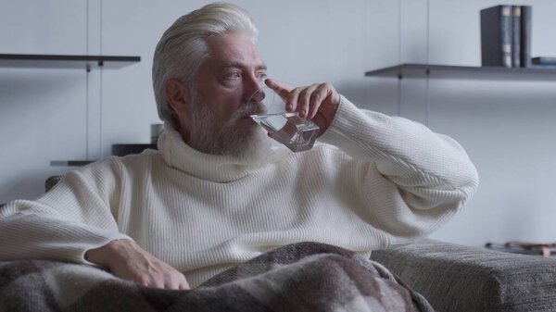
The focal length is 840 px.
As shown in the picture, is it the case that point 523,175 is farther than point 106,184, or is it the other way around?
point 523,175

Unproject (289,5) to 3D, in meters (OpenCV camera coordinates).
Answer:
(0.04, -0.55, 3.06)

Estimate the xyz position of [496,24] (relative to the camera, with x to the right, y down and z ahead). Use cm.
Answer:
(79, -48, 303)

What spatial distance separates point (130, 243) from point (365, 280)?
426mm

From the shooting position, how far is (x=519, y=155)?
133 inches

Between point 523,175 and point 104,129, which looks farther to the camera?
point 523,175

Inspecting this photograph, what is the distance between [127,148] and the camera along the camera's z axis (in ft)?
8.73

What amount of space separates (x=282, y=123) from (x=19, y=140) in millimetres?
1488

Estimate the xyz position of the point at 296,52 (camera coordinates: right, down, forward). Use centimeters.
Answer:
(7, -38, 306)

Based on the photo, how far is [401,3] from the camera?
10.5 feet

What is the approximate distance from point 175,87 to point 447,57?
1682 mm

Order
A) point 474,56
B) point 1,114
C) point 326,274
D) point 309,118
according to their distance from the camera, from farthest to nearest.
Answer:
point 474,56 → point 1,114 → point 309,118 → point 326,274

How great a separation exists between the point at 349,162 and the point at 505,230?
1.77m

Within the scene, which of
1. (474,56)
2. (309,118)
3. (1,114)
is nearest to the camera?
(309,118)

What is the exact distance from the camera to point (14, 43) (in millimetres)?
2748

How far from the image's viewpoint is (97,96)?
2.84m

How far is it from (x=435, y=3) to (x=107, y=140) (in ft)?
4.48

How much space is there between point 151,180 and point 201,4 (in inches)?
53.9

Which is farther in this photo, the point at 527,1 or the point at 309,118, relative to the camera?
the point at 527,1

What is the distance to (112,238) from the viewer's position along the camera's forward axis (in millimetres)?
1358

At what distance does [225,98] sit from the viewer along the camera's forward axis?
174cm

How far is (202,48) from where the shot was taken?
177 centimetres

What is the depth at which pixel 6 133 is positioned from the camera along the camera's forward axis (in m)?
2.76
